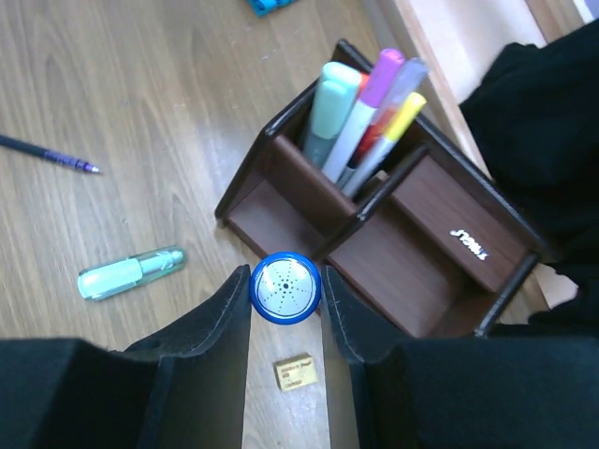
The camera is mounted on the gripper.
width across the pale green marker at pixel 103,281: 0.9 inches
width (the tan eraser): 1.3 inches
